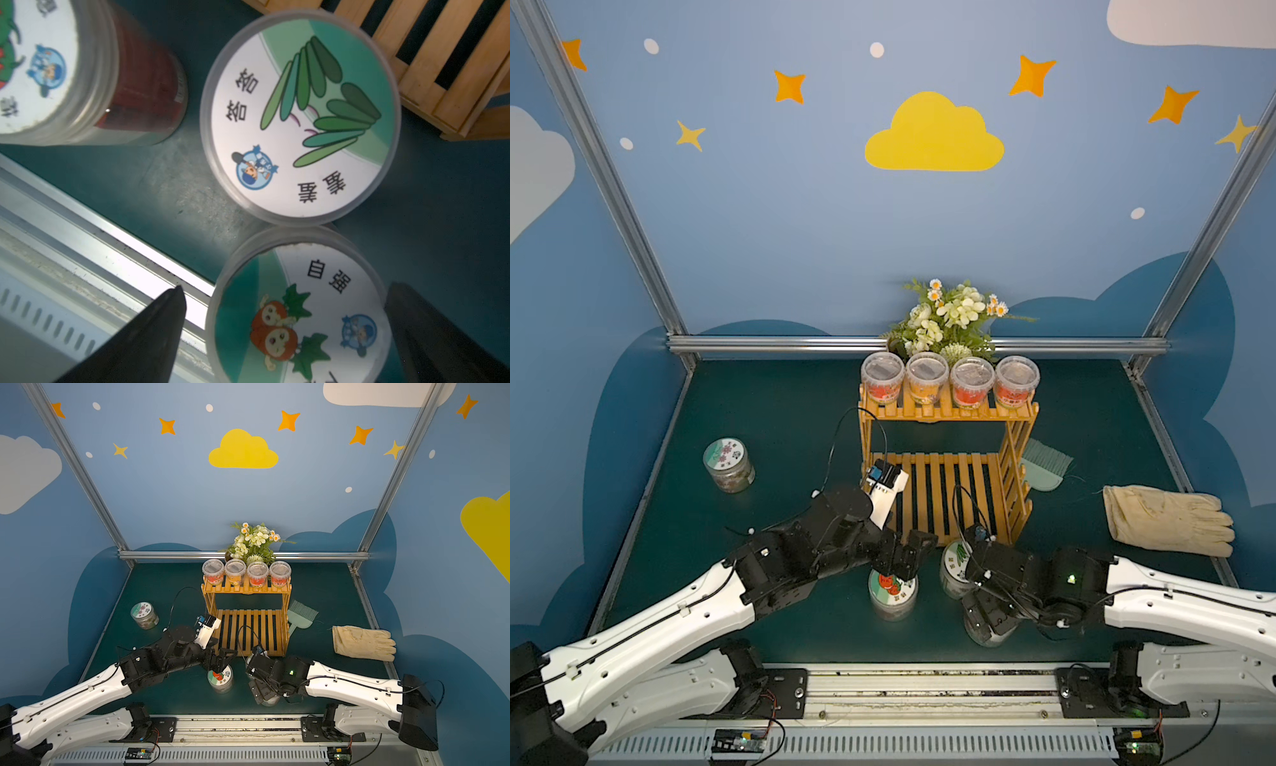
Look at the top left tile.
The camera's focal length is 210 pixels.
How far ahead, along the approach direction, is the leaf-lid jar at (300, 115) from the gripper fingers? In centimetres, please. Roughly 2.8 cm ahead of the tips.
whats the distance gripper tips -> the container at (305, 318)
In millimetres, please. About 12 mm.
